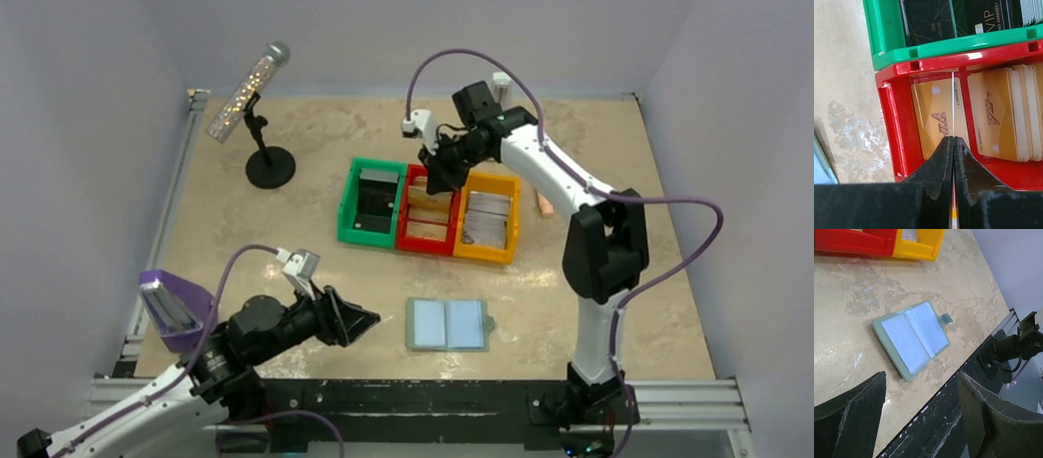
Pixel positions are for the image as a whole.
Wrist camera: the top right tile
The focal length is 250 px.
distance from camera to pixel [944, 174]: 88 mm.
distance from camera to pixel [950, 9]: 254 mm.
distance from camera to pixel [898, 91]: 247 mm.
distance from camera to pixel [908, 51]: 194 mm.
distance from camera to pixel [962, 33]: 251 mm.
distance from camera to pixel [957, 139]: 136 mm.
